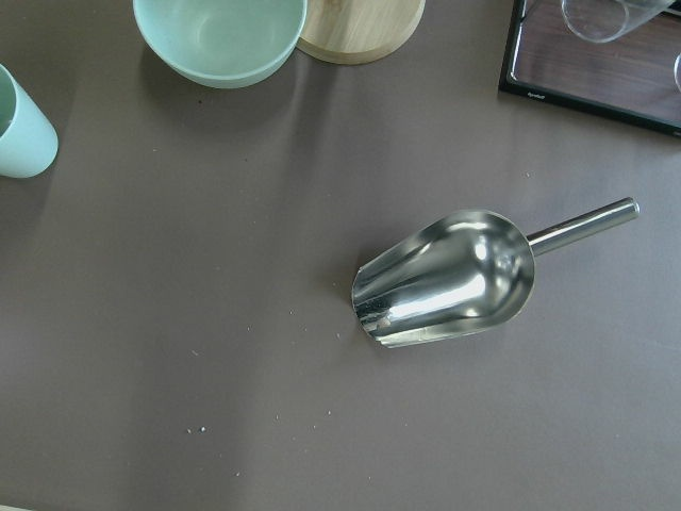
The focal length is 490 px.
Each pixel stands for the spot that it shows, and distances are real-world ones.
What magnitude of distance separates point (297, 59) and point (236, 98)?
66 mm

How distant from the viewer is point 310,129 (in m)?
0.437

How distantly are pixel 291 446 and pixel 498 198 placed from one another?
28.0 centimetres

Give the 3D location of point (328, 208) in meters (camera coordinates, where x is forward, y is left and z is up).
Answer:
(0.430, 0.012, 0.040)

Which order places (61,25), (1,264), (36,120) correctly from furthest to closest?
(61,25) → (1,264) → (36,120)

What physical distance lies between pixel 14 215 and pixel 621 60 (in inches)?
22.24

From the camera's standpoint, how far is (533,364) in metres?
0.428

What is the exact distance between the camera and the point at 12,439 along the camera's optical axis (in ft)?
1.254

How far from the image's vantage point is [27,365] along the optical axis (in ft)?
1.281

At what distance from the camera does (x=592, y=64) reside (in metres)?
0.467

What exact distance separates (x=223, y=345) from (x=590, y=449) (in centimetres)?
32.5

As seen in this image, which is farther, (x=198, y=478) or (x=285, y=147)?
(x=285, y=147)

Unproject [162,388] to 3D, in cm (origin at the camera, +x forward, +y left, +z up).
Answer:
(39.8, 14.5, -10.8)

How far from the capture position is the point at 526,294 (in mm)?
393

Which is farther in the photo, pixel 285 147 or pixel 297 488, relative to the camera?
pixel 285 147

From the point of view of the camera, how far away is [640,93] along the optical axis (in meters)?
0.468

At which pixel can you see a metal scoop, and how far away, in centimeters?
[446,276], 40.2 centimeters

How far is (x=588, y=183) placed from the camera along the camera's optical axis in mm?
455
